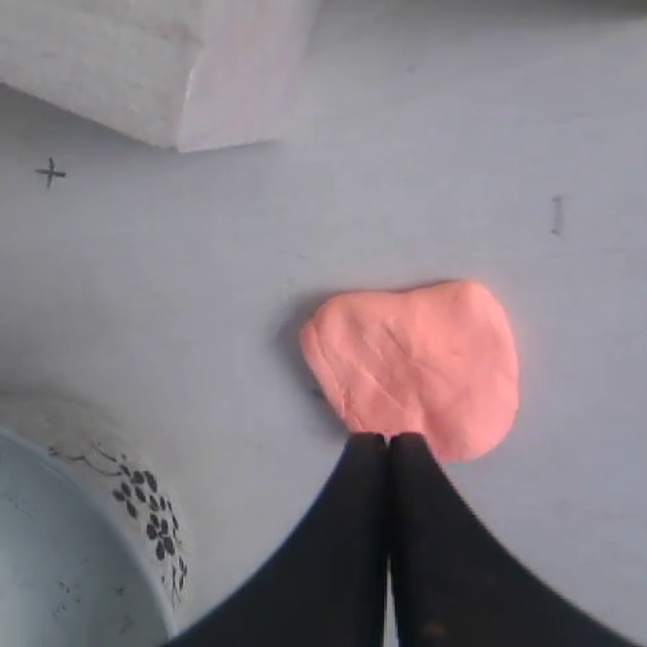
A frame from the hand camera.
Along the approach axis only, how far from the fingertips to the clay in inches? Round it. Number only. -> 3
